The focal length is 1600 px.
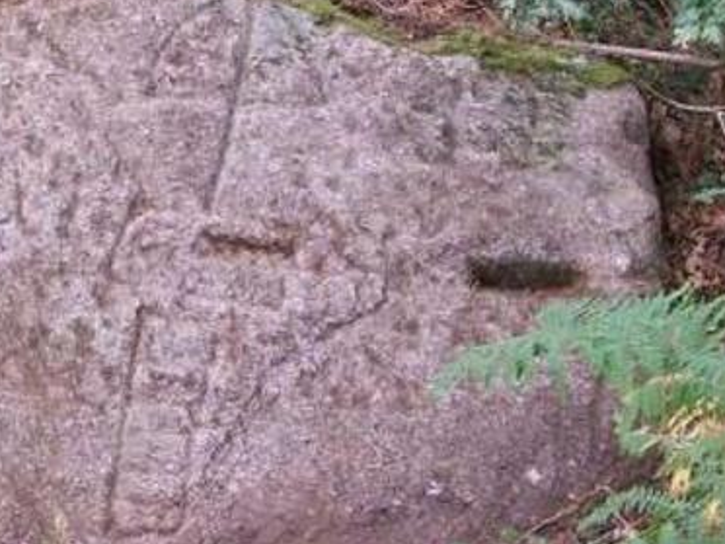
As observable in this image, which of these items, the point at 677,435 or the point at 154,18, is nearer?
the point at 677,435

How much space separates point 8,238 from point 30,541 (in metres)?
0.97

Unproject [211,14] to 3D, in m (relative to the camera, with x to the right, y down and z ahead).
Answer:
(-0.50, -0.84, 5.21)

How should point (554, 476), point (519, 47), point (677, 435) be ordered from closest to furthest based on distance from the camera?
point (677, 435) → point (554, 476) → point (519, 47)

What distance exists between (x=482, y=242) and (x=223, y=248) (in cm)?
79

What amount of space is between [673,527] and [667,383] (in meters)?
0.29

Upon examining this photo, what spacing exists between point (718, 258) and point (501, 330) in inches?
36.2

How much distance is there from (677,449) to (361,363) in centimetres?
141

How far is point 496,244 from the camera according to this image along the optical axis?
493 centimetres

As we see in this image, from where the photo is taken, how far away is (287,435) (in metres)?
4.57

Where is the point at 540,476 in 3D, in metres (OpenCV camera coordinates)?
(0.50, 0.57, 4.57)

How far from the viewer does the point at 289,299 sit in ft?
15.6

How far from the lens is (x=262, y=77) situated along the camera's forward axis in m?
5.12

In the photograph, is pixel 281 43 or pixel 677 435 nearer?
pixel 677 435

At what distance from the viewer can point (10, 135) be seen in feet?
16.5

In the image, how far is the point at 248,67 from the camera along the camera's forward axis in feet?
16.8

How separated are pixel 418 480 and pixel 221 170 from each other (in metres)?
1.15

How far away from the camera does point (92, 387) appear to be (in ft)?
15.2

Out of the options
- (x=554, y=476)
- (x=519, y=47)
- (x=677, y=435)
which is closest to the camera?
(x=677, y=435)

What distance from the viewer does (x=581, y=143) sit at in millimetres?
5176

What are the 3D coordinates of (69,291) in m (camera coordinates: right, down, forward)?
(-0.88, 0.06, 4.76)

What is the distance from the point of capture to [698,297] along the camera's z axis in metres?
5.12

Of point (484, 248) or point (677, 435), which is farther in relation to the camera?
point (484, 248)
